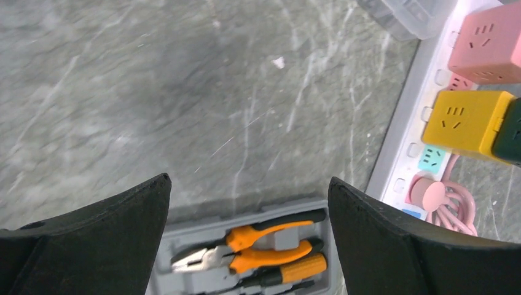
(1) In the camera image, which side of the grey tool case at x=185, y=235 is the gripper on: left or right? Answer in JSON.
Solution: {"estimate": "right"}
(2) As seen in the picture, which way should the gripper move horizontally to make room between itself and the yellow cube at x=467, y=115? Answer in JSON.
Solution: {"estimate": "left"}
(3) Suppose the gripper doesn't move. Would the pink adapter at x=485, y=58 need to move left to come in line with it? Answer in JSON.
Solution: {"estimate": true}
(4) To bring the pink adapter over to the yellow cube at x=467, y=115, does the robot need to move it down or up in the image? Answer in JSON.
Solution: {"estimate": "down"}
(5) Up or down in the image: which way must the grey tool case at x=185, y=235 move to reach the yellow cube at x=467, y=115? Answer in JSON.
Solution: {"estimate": "up"}
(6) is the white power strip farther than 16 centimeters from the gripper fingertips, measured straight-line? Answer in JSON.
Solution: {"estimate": true}
